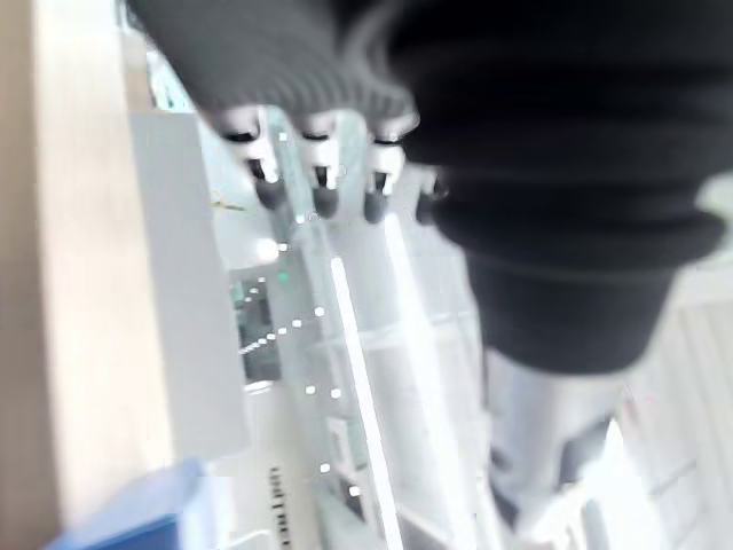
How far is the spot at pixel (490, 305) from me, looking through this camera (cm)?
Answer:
6.4 centimeters
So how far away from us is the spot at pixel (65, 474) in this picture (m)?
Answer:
0.090 meters
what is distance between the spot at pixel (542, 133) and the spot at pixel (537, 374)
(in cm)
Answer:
4.3 centimeters
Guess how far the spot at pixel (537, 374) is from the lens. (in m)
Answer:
0.065 meters
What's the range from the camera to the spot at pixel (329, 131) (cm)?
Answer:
10.4 centimeters
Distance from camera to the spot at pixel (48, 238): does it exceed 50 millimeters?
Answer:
Yes
